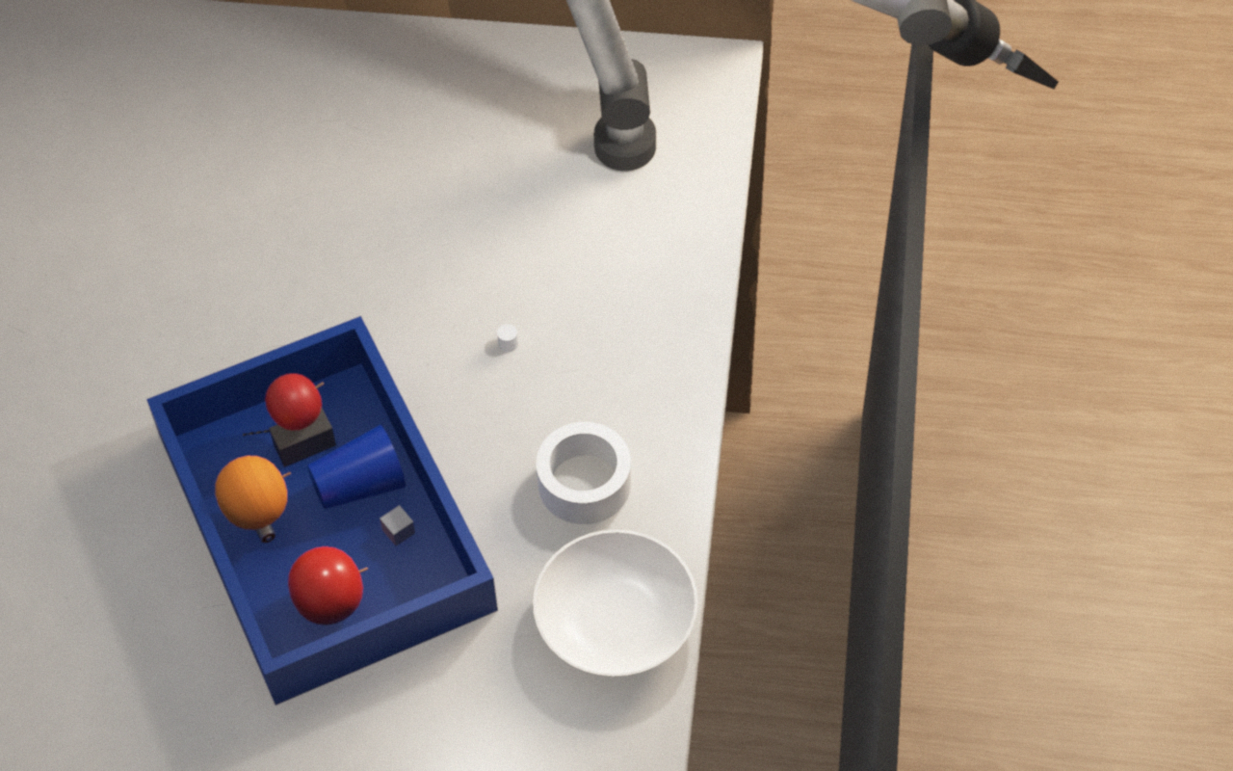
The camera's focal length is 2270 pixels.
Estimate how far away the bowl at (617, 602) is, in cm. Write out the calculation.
Actual size ≈ 17.6 cm
Edges: (534, 602), (696, 602)
Size in the image = 696 - 534 = 162 px
Distance = focal length · actual size / size in the image = 2270 · 17.6 / 162 = 246.6 cm
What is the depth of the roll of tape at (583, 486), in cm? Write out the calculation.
Actual size ≈ 11.5 cm
Edges: (583, 422), (583, 523)
Size in the image = 523 - 422 = 101 px
Distance = focal length · actual size / size in the image = 2270 · 11.5 / 101 = 258.5 cm
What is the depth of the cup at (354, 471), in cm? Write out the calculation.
Actual size ≈ 9.6 cm
Edges: (314, 487), (395, 455)
Size in the image = √((395 - 314)² + (487 - 455)²) = 87 px
Distance = focal length · actual size / size in the image = 2270 · 9.6 / 87 = 250.5 cm
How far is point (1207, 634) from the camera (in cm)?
343.2
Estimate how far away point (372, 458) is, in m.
2.50
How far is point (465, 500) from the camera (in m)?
2.56
